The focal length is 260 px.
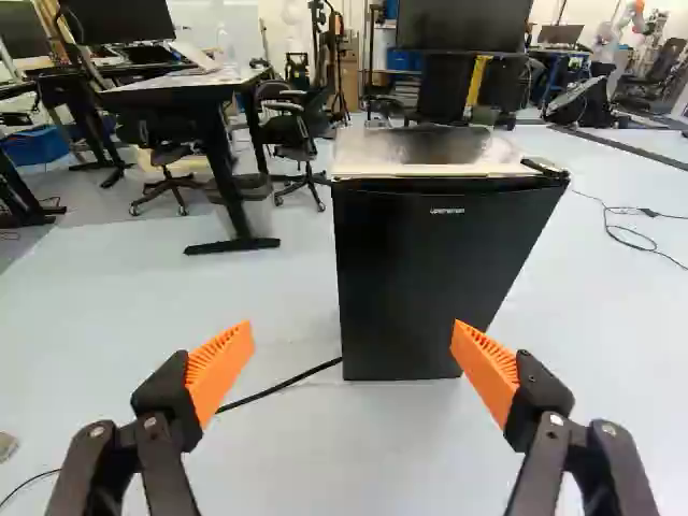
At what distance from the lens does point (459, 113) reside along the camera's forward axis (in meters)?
3.489

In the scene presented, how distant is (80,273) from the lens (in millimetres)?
1350

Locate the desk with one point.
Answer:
[176,82]

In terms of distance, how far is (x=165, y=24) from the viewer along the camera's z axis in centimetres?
145.6

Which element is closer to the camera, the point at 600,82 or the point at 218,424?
the point at 218,424

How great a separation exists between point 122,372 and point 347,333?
87.9cm

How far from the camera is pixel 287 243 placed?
1.611 meters

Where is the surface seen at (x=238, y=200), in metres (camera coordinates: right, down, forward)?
(-0.565, -0.337, 1.231)

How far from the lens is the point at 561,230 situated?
1807 millimetres

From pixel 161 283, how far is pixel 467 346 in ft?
5.151

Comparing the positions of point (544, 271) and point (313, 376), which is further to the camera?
point (544, 271)

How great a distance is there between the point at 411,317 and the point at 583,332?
981 mm

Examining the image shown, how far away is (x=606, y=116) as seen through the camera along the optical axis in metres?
3.933

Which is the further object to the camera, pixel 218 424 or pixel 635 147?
pixel 635 147

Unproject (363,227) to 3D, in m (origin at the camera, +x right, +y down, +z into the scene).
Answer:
(0.018, -0.090, 0.539)

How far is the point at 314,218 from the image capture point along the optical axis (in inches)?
73.02

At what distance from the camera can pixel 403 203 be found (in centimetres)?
50.5

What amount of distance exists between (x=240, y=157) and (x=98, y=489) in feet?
11.103
